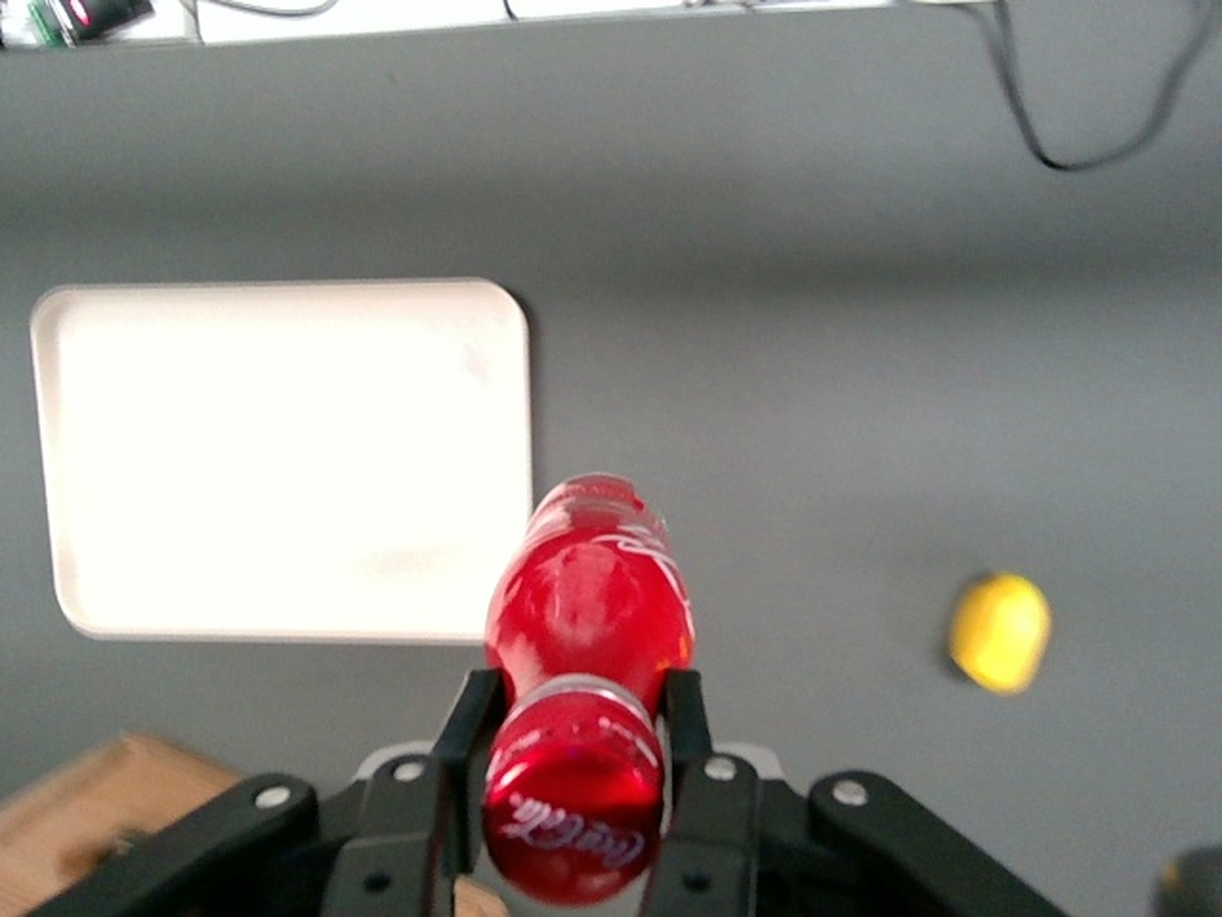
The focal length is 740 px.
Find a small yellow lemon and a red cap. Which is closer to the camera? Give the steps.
Small yellow lemon: pixel (997, 633), depth ≈ 50.6 cm
Red cap: pixel (569, 805), depth ≈ 10.1 cm
Depths: 10.1 < 50.6
Closer to the camera: red cap
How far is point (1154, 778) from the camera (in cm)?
55.4
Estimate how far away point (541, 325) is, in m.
0.54
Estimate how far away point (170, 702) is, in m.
0.58
